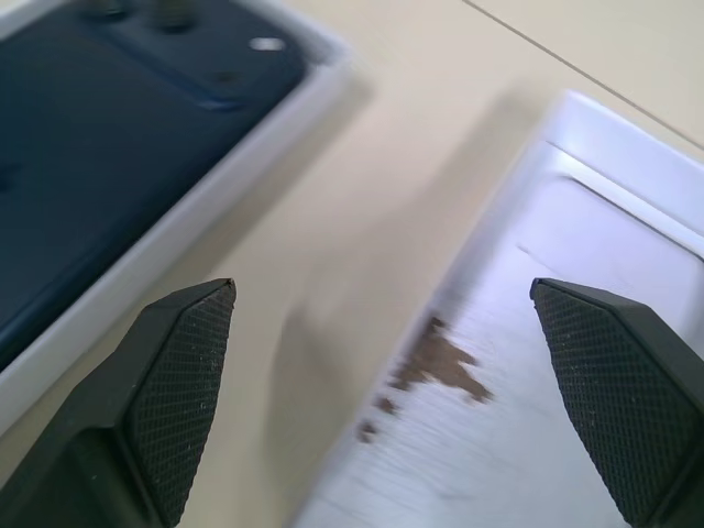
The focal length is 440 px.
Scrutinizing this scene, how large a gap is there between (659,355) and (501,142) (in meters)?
0.132

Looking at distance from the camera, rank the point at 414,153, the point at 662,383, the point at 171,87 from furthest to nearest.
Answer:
the point at 414,153, the point at 171,87, the point at 662,383

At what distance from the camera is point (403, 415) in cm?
12.9

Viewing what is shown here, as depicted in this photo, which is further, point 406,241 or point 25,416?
point 406,241

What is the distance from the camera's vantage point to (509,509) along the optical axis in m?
0.121

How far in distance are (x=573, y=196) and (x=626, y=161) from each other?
0.025 meters

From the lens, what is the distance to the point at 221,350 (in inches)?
3.61

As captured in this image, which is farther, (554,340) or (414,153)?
(414,153)

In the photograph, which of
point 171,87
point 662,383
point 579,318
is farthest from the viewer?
point 171,87

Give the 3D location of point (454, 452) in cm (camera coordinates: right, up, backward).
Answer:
(3.2, -5.5, -12.7)

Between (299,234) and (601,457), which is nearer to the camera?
(601,457)

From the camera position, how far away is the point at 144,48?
137 mm

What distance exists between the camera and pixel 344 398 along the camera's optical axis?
0.128 metres

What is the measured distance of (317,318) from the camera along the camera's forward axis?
137mm

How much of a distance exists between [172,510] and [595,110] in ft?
0.618

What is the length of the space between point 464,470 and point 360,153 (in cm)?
11.5

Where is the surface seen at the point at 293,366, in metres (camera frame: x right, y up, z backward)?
(-0.016, -0.031, -0.129)

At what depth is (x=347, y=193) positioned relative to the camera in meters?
0.159

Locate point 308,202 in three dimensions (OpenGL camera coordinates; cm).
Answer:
(-1.3, 2.2, -15.4)

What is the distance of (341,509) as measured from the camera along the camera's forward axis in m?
0.115

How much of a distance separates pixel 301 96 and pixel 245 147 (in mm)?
31

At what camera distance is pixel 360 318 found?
0.454 ft
